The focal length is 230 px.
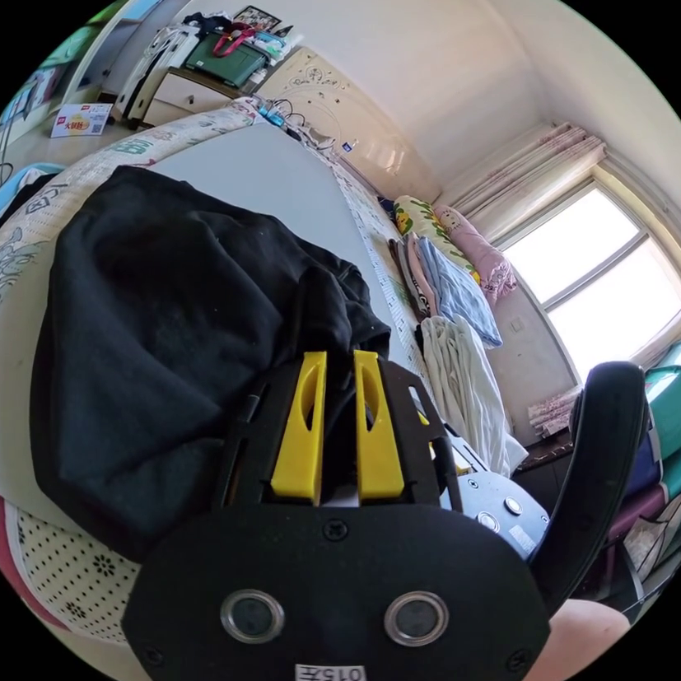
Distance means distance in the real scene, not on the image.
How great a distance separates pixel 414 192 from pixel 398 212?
0.881 meters

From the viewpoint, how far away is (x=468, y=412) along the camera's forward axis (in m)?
0.453

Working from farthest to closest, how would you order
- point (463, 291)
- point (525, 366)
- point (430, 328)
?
point (525, 366) > point (463, 291) > point (430, 328)

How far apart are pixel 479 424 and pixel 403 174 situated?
103.64 inches

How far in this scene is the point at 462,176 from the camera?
2.083 m

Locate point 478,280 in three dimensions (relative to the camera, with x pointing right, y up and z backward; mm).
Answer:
(985, 435, -1444)

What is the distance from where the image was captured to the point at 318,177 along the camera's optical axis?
0.819 m

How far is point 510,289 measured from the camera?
1.582 metres

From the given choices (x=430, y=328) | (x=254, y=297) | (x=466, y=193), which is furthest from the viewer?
(x=466, y=193)

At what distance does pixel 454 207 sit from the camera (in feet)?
6.946

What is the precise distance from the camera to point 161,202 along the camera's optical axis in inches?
6.40

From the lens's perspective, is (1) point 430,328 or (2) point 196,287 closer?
(2) point 196,287

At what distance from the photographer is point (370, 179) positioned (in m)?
2.075

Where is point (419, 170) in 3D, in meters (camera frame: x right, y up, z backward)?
(0.877, 1.904, -2.092)

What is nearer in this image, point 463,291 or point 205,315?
point 205,315

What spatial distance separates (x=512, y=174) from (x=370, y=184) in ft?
5.106

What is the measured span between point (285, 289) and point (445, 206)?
2.232 meters

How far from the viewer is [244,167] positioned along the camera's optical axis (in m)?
0.394

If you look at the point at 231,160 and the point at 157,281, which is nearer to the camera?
the point at 157,281

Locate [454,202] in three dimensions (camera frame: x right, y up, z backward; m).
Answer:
(1.266, 1.559, -2.137)

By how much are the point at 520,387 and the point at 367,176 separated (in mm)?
2429

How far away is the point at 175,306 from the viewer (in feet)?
0.406

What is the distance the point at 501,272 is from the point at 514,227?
1.034m
